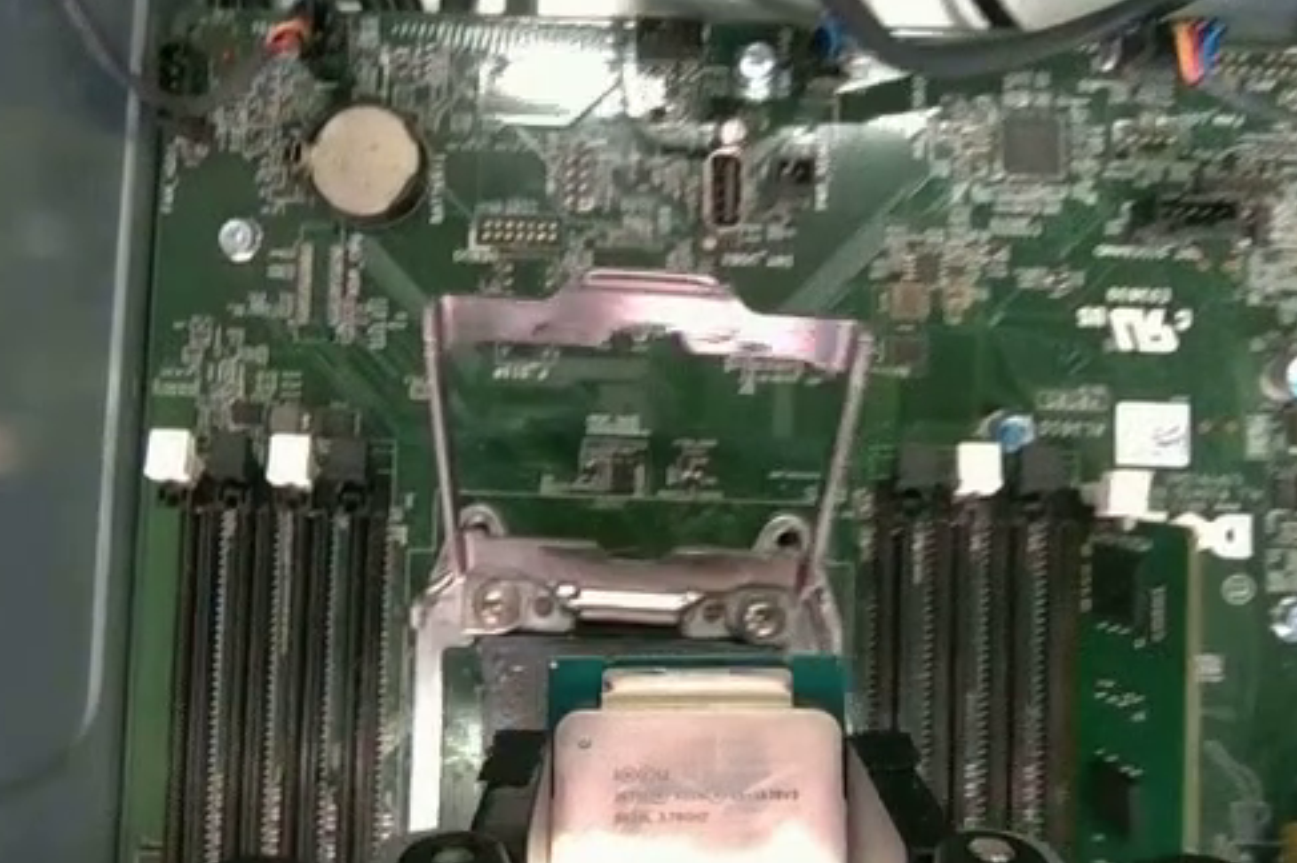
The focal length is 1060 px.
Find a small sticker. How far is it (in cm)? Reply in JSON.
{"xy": [1151, 430], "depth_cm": 19.2}
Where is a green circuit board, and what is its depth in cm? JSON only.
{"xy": [1085, 259], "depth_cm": 19.4}
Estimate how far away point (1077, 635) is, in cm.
18.1
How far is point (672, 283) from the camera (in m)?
0.193
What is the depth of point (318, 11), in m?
0.181
